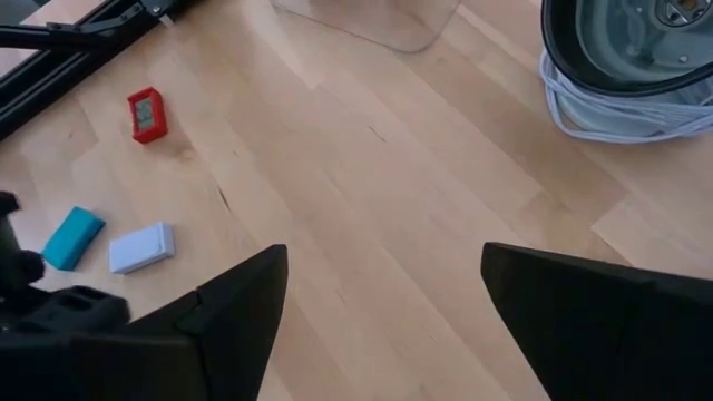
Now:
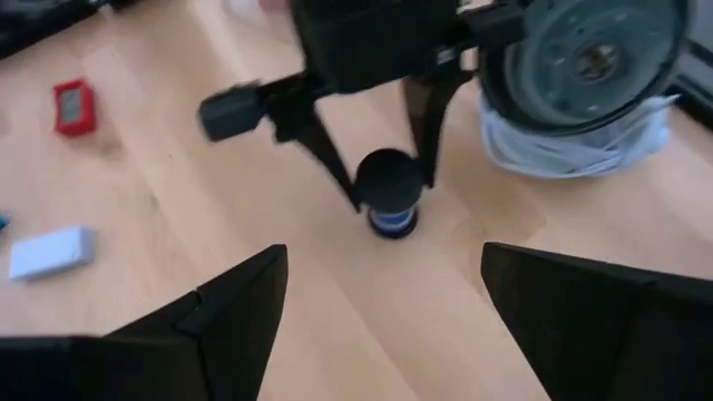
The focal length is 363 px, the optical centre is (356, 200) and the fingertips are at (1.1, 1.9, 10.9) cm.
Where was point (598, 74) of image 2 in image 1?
[690, 18]
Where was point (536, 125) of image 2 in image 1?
[611, 84]
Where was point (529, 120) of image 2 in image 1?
[603, 78]
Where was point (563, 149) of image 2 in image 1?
[645, 110]
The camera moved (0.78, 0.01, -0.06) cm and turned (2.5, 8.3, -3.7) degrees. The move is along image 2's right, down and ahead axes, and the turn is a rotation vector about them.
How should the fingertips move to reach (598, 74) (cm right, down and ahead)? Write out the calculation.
Same point in image 1: (690, 18)
Lens distortion: small, but the point shifts too little to triangulate reliably
Estimated depth ≈ 27.2 cm
Right of the camera ≈ 18.4 cm
Down from the camera ≈ -9.6 cm
From the fingertips = (right, down, depth) − fingertips = (18.4, -9.6, 27.2) − (1.1, 1.9, 10.9) = (17.3, -11.5, 16.3) cm
Would closing now pinch that exact spot? no
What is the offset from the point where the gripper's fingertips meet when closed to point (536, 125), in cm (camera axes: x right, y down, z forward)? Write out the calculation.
Same point in image 1: (611, 84)
Lens distortion: small
Without the rotation = (611, 84) rotated by (-2.5, -8.3, 3.7) degrees = (543, 124)
Shift in x = 543 − 536 = 7 px, too small to triangulate
Estimated depth ≈ 23.0 cm
Right of the camera = (x − centre x) × depth / focal length = (536 − 356) × 23.0 / 363 = 11.4 cm
Down from the camera = (y − centre y) × depth / focal length = (125 − 200) × 23.0 / 363 = -4.8 cm
From the fingertips = (right, down, depth) − fingertips = (11.4, -4.8, 23.0) − (1.1, 1.9, 10.9) = (10.3, -6.7, 12.1) cm
Would closing now pinch that exact spot? no
